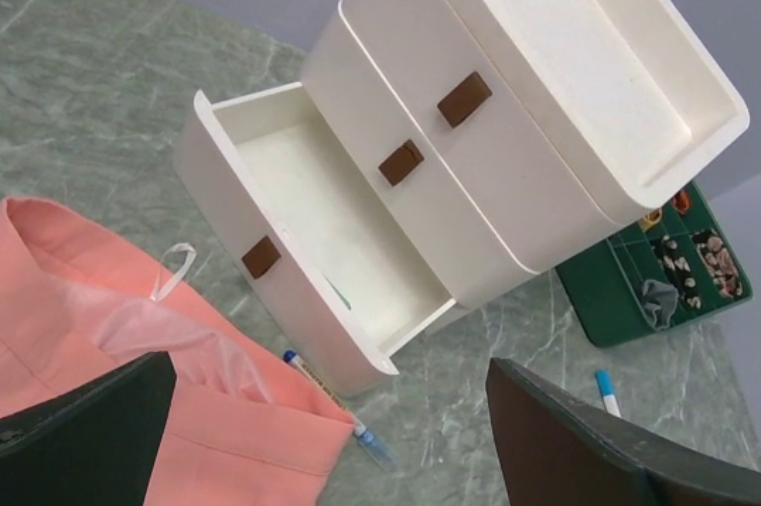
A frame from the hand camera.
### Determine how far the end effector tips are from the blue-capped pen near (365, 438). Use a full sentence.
Measured at the fingertips, my distance to the blue-capped pen near (365, 438) is 33.3 cm.

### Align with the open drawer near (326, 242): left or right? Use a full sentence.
Compared with the jaws, the open drawer near (326, 242) is off to the left.

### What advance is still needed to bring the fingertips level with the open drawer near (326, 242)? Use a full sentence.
Along where the gripper points, the separation between its tips and the open drawer near (326, 242) is 29.6 cm.

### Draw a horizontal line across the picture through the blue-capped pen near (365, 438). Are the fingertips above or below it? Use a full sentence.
In the picture, the fingertips are above the blue-capped pen near (365, 438).

